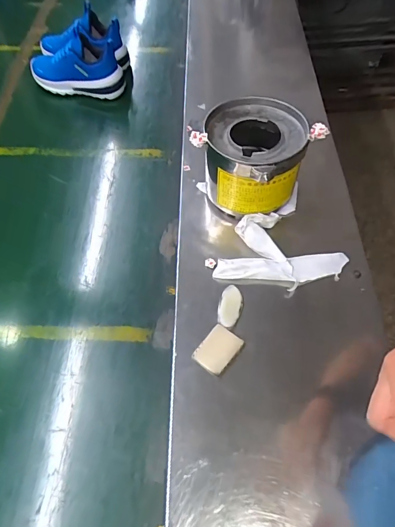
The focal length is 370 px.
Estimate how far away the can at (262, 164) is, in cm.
53.7
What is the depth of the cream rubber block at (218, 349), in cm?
44.6
